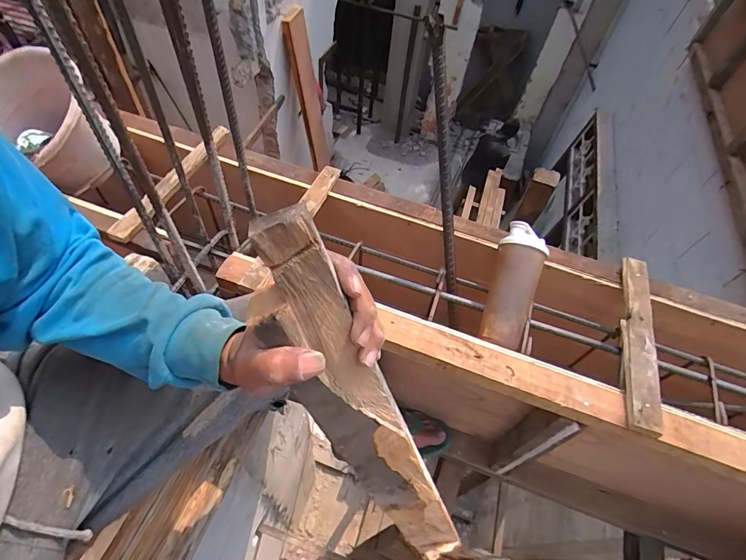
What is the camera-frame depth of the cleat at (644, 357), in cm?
64.1
